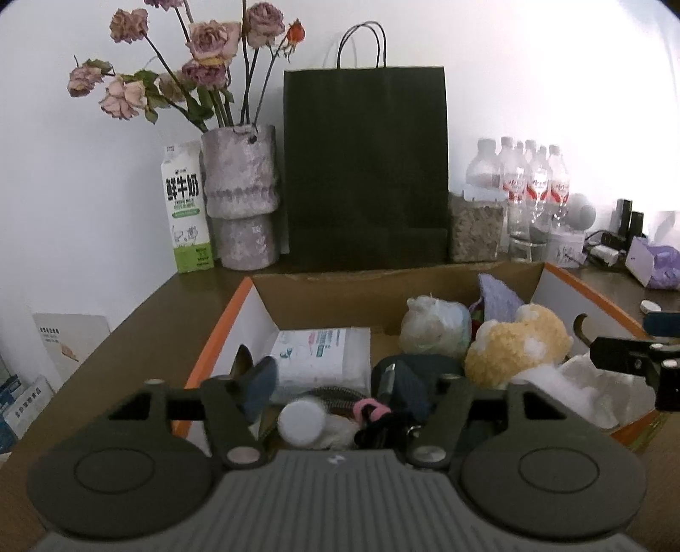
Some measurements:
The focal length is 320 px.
- What depth does the camera see the spot at pixel [222, 440] at? [cm]
= 6.2
- What depth does the camera see the spot at pixel [236, 91] at? [cm]
= 47.8
- What depth does the camera see the spot at pixel [356, 140] at? [cm]
= 44.4
- What depth does the camera see the spot at pixel [107, 188] at? [cm]
= 57.3
- What depth does the camera see the spot at pixel [325, 56] at? [cm]
= 47.6
- What depth does the camera see the spot at pixel [481, 319] at? [cm]
= 26.2
